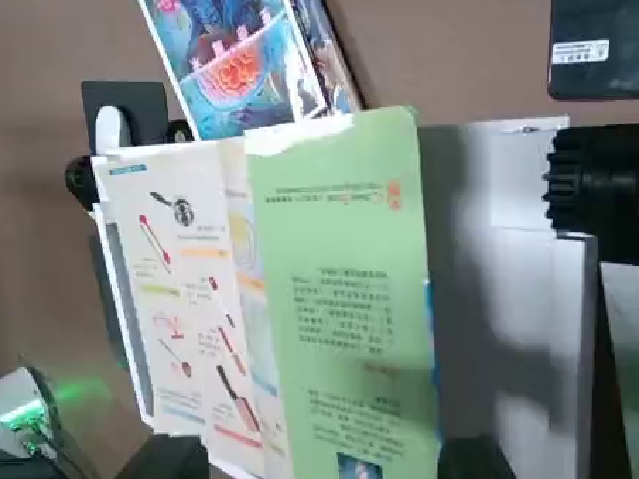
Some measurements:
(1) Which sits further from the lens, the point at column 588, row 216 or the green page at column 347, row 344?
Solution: That would be the green page at column 347, row 344.
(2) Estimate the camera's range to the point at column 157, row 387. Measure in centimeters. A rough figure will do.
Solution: Close to 48 cm.
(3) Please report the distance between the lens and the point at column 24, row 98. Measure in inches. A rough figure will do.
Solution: Maybe 36 in.
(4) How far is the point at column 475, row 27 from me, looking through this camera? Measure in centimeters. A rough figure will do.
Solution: It's about 34 cm away.
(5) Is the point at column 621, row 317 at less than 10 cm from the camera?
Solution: No.
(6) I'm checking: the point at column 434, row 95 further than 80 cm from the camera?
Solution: No.
